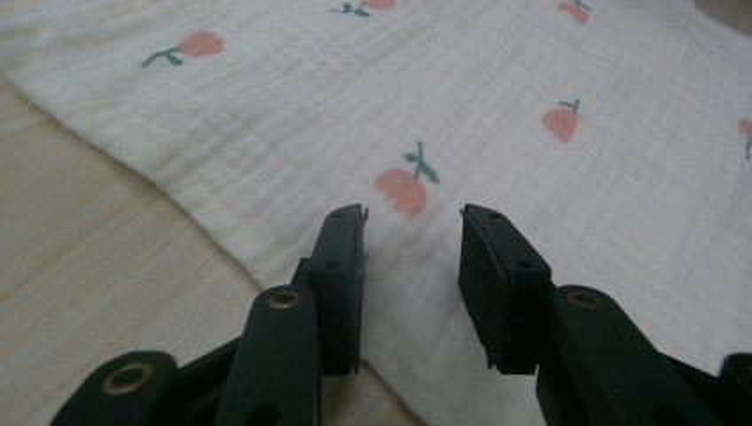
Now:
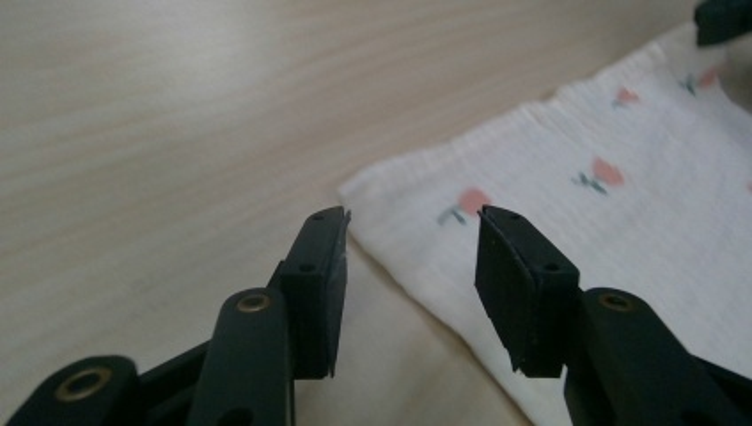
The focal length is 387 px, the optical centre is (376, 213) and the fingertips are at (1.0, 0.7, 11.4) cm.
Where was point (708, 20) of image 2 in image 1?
out of view
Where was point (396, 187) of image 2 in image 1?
[84, 32]
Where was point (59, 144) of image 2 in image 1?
out of view
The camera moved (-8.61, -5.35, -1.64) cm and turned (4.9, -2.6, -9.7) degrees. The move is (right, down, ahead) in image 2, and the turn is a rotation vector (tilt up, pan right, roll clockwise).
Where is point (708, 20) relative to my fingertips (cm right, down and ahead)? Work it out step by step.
Match in image 1: out of view, so can't triangulate
Depth ≈ 22.5 cm
Right of the camera ≈ 19.5 cm
Down from the camera ≈ -11.3 cm
From the fingertips = (right, down, depth) − fingertips = (19.5, -11.3, 22.5) − (1.0, 0.7, 11.4) = (18.5, -12.0, 11.1) cm
If I closed now, would that point be between the fingertips? no
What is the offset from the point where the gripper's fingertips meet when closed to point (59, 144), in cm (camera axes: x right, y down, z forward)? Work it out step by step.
Match in image 1: out of view, so can't triangulate
Depth ≈ 14.2 cm
Right of the camera ≈ -11.8 cm
Down from the camera ≈ -2.6 cm
From the fingertips = (right, down, depth) − fingertips = (-11.8, -2.6, 14.2) − (1.0, 0.7, 11.4) = (-12.8, -3.3, 2.8) cm
If I closed now, would that point be between the fingertips? no
